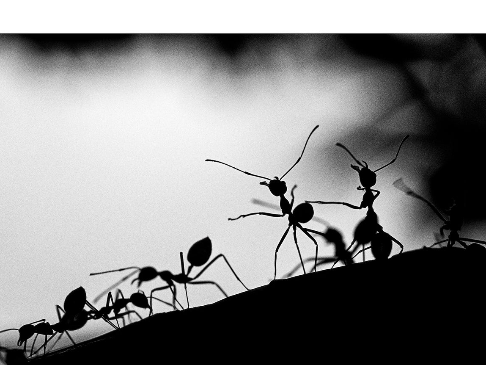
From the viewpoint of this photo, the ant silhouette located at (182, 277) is 8.9 cm away.
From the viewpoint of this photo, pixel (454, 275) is 7.5 cm away.
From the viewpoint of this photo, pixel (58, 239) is 9.9 cm away.
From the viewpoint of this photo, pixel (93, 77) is 10.3 cm away.
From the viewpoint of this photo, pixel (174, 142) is 9.9 cm away.
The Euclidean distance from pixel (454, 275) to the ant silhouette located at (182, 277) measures 2.9 cm.
